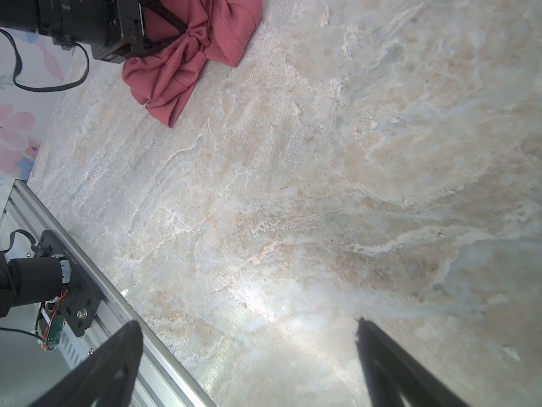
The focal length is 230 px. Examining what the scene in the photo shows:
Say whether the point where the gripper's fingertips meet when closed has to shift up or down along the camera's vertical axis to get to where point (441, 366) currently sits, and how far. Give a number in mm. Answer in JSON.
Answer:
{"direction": "down", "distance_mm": 55}

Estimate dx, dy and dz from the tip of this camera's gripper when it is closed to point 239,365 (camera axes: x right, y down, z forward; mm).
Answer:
(-22, 99, 129)

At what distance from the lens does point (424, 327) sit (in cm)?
17.7

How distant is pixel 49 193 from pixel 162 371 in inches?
15.52

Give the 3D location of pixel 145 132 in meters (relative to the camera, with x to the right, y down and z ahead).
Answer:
(-0.186, -0.097, 0.319)

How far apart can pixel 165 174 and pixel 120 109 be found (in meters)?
0.159

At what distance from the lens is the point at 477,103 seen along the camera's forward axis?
0.603 feet

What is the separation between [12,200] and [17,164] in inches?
3.05

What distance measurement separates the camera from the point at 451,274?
0.576 ft

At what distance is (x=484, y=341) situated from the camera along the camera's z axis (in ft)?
0.541

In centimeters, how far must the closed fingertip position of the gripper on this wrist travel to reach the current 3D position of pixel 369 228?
14.1

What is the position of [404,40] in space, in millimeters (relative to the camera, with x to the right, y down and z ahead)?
(114, -132, 208)

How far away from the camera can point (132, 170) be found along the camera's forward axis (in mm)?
319

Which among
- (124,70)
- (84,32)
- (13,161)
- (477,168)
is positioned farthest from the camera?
(13,161)

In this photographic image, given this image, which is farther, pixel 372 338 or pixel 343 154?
pixel 343 154

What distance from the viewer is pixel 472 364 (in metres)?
0.165

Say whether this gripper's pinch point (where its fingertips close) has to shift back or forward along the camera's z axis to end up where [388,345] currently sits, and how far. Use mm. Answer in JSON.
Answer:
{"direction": "back", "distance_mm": 19}

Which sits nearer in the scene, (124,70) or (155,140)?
(124,70)

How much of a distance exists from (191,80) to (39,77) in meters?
0.431

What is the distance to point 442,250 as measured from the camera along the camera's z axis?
0.179m

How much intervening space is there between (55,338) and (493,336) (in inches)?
19.96

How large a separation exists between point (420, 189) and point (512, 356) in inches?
4.37

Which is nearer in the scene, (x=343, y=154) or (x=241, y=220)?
(x=343, y=154)

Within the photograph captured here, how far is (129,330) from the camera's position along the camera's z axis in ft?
0.284

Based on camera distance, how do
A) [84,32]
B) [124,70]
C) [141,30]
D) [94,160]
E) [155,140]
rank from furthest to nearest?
1. [94,160]
2. [155,140]
3. [124,70]
4. [141,30]
5. [84,32]

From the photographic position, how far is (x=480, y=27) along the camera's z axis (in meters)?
0.189

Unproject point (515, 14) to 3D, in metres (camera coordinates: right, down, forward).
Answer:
(0.176, -0.128, 0.183)
